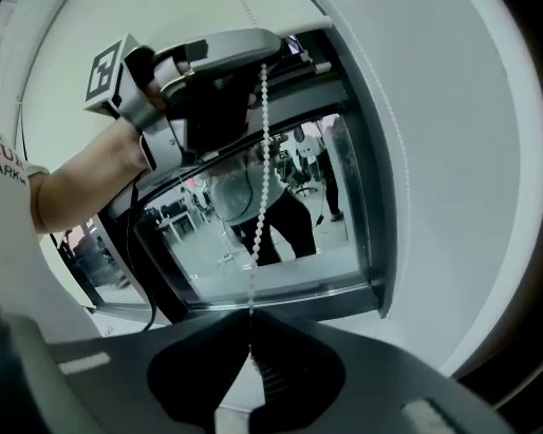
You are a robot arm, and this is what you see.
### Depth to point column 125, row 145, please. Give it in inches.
approximately 4.4 in

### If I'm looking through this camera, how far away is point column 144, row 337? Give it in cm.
approximately 4.1 cm

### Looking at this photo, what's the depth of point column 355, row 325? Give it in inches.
approximately 16.2 in

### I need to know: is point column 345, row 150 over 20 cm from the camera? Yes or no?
yes

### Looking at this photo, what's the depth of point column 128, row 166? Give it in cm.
approximately 12.1 cm

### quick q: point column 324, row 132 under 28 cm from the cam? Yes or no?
no

